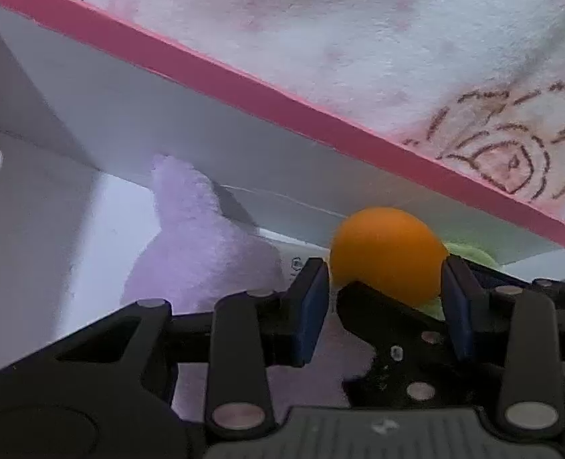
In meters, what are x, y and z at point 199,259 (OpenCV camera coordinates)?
(-0.028, 0.010, 0.166)

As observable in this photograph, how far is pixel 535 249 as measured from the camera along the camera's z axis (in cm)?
21.3

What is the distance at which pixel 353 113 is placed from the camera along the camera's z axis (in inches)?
7.06

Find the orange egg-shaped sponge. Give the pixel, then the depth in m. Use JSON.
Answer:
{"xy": [386, 253], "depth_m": 0.158}

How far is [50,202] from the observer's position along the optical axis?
199 millimetres

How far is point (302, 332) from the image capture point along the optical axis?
10.6 cm

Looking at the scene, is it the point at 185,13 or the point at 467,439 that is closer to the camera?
the point at 467,439

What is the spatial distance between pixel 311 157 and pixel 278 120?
0.072 ft

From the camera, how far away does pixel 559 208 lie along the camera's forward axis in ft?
0.706

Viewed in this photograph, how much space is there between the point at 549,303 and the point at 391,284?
0.073 meters

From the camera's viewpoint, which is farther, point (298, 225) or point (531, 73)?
point (298, 225)

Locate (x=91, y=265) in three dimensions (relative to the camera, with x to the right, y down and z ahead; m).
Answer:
(-0.082, 0.017, 0.202)

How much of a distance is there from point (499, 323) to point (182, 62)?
103 mm

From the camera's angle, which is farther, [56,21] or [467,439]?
[56,21]

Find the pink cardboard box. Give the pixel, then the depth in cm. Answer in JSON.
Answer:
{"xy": [268, 95], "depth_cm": 13.8}

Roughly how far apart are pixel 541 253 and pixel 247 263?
0.466ft

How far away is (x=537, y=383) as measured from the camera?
0.215 ft

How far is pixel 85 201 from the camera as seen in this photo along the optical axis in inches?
8.12

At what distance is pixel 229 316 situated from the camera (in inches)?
3.82
